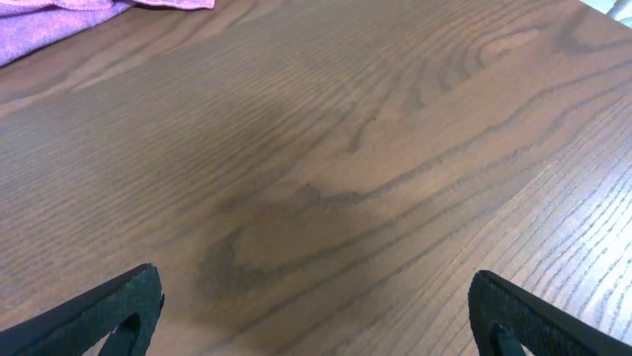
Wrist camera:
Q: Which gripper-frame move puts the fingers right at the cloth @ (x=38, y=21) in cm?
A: 23.6 centimetres left, 7.9 centimetres up and 22.7 centimetres forward from the fingertips.
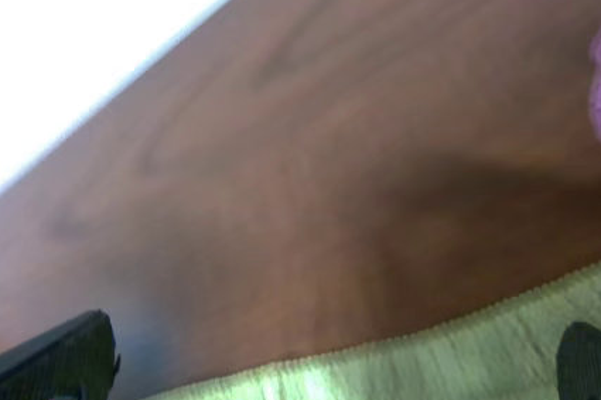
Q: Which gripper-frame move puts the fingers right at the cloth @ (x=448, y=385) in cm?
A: 3.5 centimetres right, 4.1 centimetres down and 2.9 centimetres forward from the fingertips.
